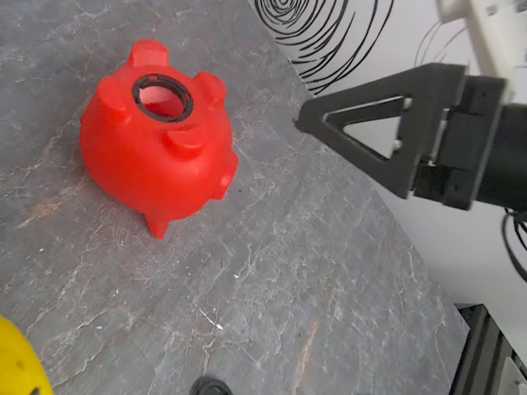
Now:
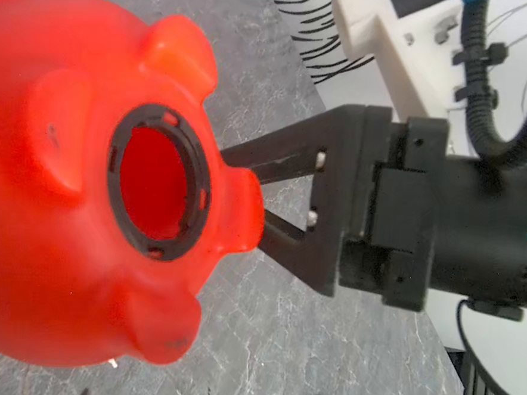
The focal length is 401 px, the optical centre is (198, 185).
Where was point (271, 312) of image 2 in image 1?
[268, 231]
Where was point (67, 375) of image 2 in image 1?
[136, 233]
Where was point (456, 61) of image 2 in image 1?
moved
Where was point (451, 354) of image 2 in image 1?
[460, 306]
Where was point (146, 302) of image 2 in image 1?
[162, 145]
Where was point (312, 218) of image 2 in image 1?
moved
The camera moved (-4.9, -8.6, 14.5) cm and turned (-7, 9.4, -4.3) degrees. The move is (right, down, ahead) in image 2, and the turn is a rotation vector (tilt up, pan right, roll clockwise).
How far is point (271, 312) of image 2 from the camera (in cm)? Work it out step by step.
Match in image 1: (268, 231)
Lens distortion: small, but non-square pixels can throw off triangulation
Depth ≈ 27.7 cm
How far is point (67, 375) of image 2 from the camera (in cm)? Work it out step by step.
Match in image 1: (136, 233)
Lens distortion: small, but non-square pixels can throw off triangulation
Depth ≈ 17.5 cm
